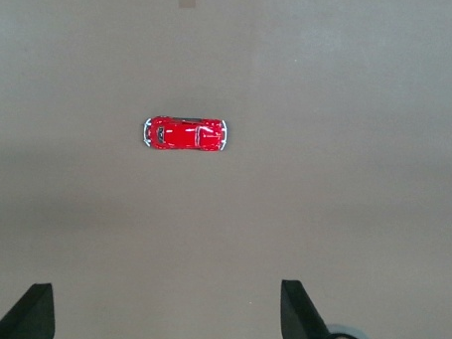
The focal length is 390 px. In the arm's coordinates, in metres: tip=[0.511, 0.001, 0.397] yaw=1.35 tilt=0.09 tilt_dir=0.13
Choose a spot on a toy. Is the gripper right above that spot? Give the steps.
Toy: at (185, 134)
Where the gripper would land: (178, 141)
Gap right in the image: about 0.010 m
Gap up in the image: about 0.009 m
Image right, in the arm's axes = (cos(yaw), sin(yaw)) = (cos(1.35), sin(1.35)) = (0.219, 0.976)
Image up, in the arm's axes = (-sin(yaw), cos(yaw)) = (-0.976, 0.219)
Move = gap right * image right + gap up * image up = 0.010 * (0.219, 0.976) + 0.009 * (-0.976, 0.219) = (-0.007, 0.012) m
Target = tip + move = (0.511, 0.001) + (-0.007, 0.012) = (0.504, 0.013) m
Distance to move = sqrt((-0.007)^2 + 0.012^2) = 0.014 m
Lined up (within 0.02 m)? 0.014 < 0.02, so yes
